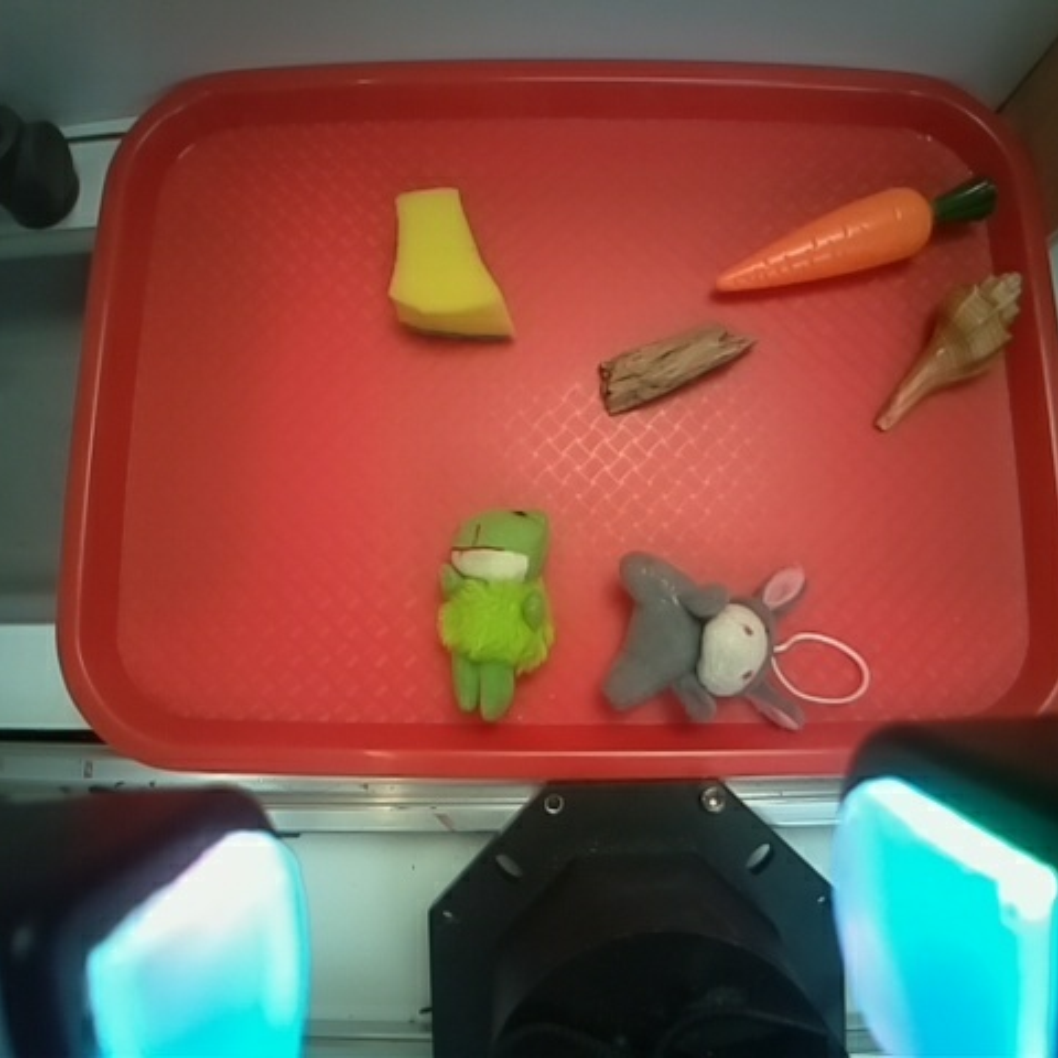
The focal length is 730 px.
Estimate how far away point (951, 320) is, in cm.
28.9
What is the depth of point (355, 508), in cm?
29.4
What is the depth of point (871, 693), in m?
0.29
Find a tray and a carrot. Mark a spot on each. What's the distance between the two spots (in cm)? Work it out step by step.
Tray: pixel (148, 664), depth ≈ 28.7 cm
Carrot: pixel (834, 239), depth ≈ 29.4 cm
Gap in the image plane ≈ 32.9 cm
Depth gap = 29.4 - 28.7 = 0.7 cm
Straight-line distance = √(gap in the image plane² + depth gap²) = √(32.9² + 0.7²) = 32.9 cm
